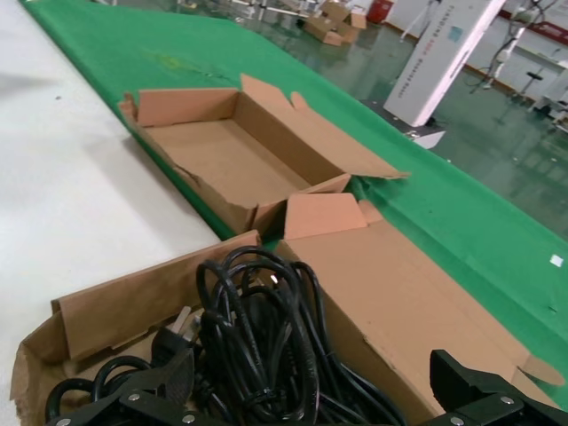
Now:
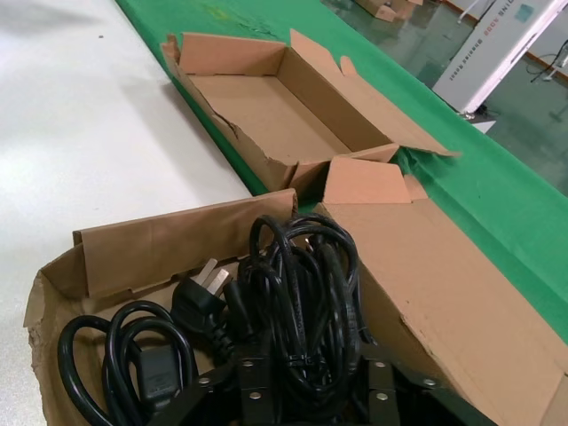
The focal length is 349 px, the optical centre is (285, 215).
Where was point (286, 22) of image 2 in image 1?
[237, 64]
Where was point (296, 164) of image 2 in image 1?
[256, 207]
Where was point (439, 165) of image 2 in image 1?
[392, 186]
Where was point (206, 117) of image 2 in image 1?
[168, 167]
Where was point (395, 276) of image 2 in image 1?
[357, 299]
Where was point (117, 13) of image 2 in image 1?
[72, 73]
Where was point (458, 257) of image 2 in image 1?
[414, 272]
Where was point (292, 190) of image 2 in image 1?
[254, 231]
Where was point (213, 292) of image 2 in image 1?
[189, 338]
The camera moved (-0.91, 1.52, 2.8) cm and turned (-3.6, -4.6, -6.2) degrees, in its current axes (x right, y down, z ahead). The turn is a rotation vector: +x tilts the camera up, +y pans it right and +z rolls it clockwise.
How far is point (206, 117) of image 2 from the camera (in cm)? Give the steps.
In image 1: (168, 167)
Lens distortion: small
With the camera's turn undone = (168, 167) rotated by (3.6, 4.6, 6.2) degrees = (204, 135)
Shift in y = 135 - 117 = 18 px
Pixels from centre = 135 - 215 = -80 px
Depth = (focal length * move down - pixels from centre * move ahead) / shift = (349 * 1.52 - (-80) * 2.8) / 18 = (530.48 - (-224)) / 18 = 754.48 / 18 = 41.9 cm
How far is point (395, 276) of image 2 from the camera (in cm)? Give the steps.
In image 1: (357, 299)
Lens distortion: small
With the camera's turn undone = (357, 299) rotated by (3.6, 4.6, 6.2) degrees = (377, 286)
Shift in x = 377 - 395 = -18 px
Pixels from centre = 377 - 285 = 92 px
Depth = (focal length * move right - pixels from centre * move ahead) / shift = (349 * (-0.91) - 92 * 2.8) / (-18) = (-317.59 - 257.6) / (-18) = -575.19 / (-18) = 32.0 cm
